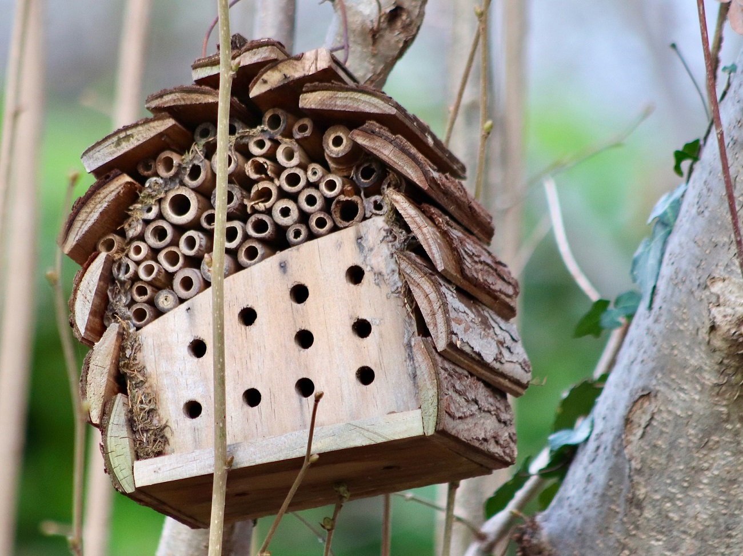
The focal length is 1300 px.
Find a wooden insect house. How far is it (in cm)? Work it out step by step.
Position in the image: (292, 296)
Edge pixels: (133, 125), (460, 478)
Span in the image = √((460 − 133)² + (478 − 125)²) = 481 px
True span ≈ 21.2 cm
Distance from the camera = focal length × true span ÷ span in the image = 1300 × 21.2 ÷ 481 = 57.3 cm
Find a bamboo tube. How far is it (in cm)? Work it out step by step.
Position in the image: (183, 207)
Edge pixels: (160, 207), (210, 207)
Span in the image = 210 − 160 = 50 px
True span ≈ 2.3 cm
Distance from the camera = focal length × true span ÷ span in the image = 1300 × 2.3 ÷ 50 = 59.8 cm
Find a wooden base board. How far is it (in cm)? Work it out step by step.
Position in the image: (319, 479)
Edge pixels: (135, 497), (504, 464)
Span in the image = √((504 − 135)² + (497 − 464)²) = 370 px
True span ≈ 16.4 cm
Distance from the camera = focal length × true span ÷ span in the image = 1300 × 16.4 ÷ 370 = 57.6 cm
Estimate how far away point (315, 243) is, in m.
0.573
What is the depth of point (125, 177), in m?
0.593
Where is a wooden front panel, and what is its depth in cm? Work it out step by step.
Position in the image: (284, 343)
Edge pixels: (158, 396), (400, 298)
Span in the image = √((400 − 158)² + (396 − 298)²) = 261 px
True span ≈ 11.4 cm
Distance from the camera = focal length × true span ÷ span in the image = 1300 × 11.4 ÷ 261 = 56.8 cm
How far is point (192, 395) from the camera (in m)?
0.580
